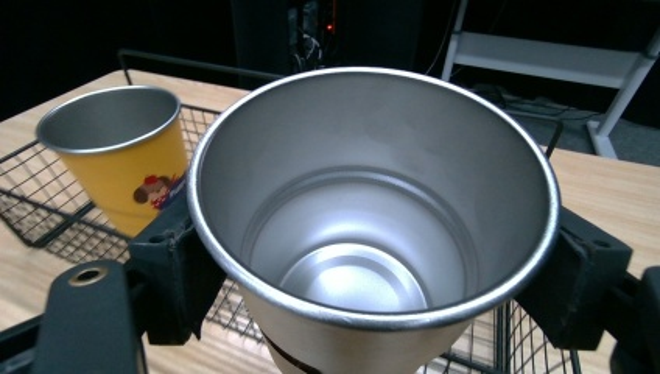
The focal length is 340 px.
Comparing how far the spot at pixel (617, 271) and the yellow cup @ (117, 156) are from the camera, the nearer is the spot at pixel (617, 271).
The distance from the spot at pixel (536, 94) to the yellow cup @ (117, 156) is 218 centimeters.
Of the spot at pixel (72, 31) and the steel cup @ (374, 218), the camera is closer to the steel cup @ (374, 218).
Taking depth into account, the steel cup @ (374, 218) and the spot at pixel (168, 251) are 8 centimeters apart.
